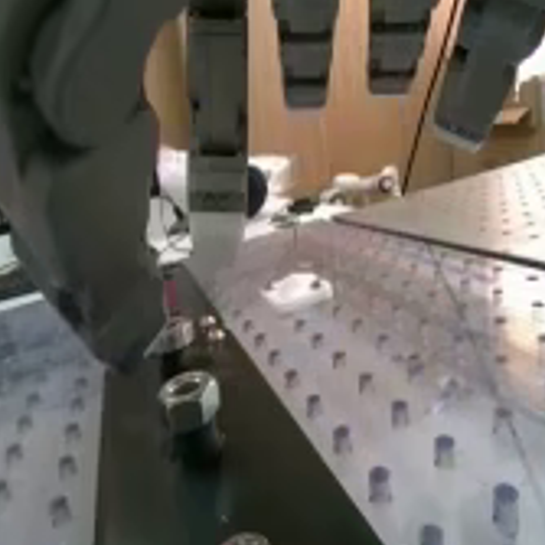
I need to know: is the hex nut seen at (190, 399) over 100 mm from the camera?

Yes

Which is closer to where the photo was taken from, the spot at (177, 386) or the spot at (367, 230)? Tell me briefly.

The spot at (177, 386), by the look of it.

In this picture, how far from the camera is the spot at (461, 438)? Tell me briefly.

Roughly 148 mm from the viewpoint.

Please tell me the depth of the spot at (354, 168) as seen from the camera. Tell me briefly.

It's 3065 mm away.

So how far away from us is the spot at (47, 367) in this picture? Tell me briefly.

282 mm, roughly.

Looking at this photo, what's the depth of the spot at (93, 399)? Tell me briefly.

The camera is 229 mm from the spot at (93, 399).

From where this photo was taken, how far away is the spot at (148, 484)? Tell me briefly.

Close to 143 mm.

